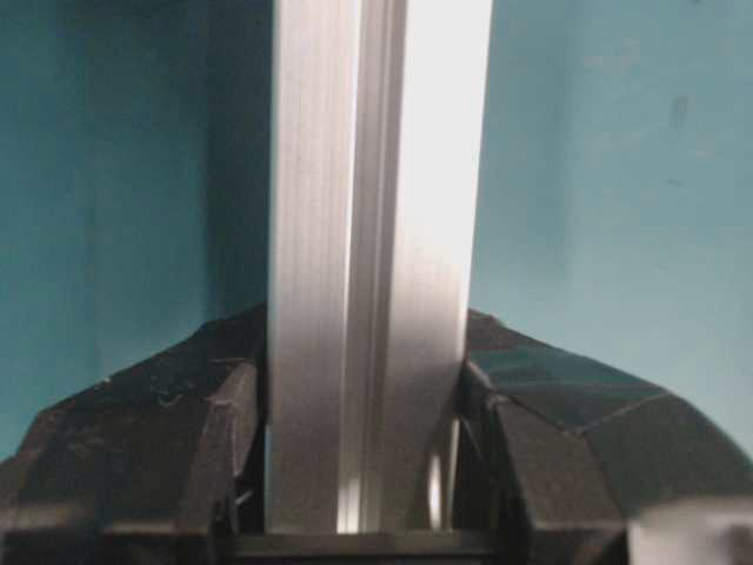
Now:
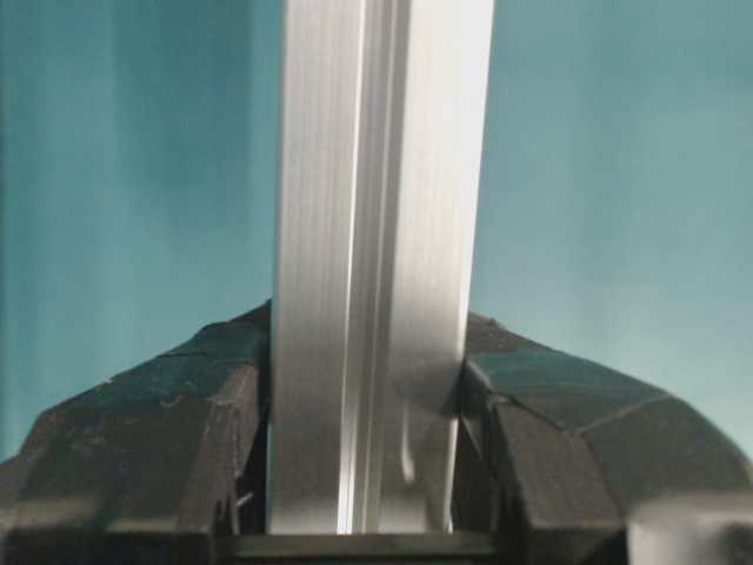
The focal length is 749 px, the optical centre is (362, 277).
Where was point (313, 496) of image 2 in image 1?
moved
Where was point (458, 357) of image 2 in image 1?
moved
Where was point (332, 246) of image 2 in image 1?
moved
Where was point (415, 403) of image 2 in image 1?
moved
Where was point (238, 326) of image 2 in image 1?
on the gripper
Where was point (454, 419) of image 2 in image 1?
moved
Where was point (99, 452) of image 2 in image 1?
on the gripper
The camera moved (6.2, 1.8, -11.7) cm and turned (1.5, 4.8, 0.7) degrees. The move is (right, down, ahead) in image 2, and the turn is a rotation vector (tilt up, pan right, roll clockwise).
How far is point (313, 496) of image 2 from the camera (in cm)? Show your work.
In image 1: it moved, so can't triangulate
Estimated depth ≈ 11.6 cm
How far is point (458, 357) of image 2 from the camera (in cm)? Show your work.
In image 1: it moved, so can't triangulate
Estimated depth ≈ 11.3 cm
